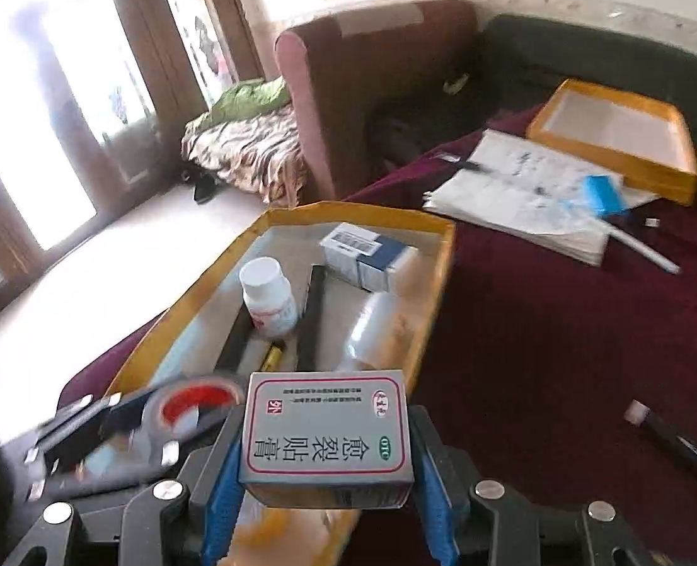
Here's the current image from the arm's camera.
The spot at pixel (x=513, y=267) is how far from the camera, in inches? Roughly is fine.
12

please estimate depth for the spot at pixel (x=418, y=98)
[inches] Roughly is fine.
54

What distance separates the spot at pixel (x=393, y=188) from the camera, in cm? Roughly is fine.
42

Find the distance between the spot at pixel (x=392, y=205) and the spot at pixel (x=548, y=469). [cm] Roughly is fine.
30

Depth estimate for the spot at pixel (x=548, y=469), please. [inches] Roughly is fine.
7

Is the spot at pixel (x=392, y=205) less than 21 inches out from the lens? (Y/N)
Y

